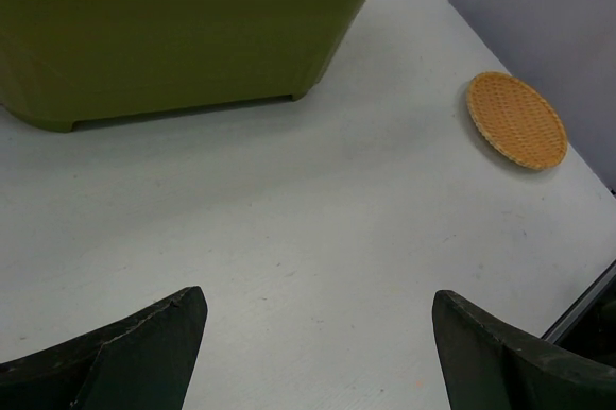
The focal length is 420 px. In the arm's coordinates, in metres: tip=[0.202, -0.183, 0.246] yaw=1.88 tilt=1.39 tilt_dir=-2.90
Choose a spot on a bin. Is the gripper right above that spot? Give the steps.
Bin: at (86, 55)
Going straight down, the gripper lands at: (222, 397)
Error right in the image ~ -0.144 m
Error up in the image ~ 0.217 m
Image right, in the arm's axes = (cos(yaw), sin(yaw)) = (cos(1.88), sin(1.88)) = (-0.304, 0.953)
Image up, in the arm's axes = (-sin(yaw), cos(yaw)) = (-0.953, -0.304)
Move = error right * image right + error up * image up = -0.144 * (-0.304, 0.953) + 0.217 * (-0.953, -0.304) = (-0.163, -0.203) m
New position = tip + move = (0.202, -0.183) + (-0.163, -0.203) = (0.039, -0.386) m
Distance to move = sqrt((-0.163)**2 + (-0.203)**2) = 0.260 m
Lined up (within 0.02 m)? 0.260 >= 0.02, so no
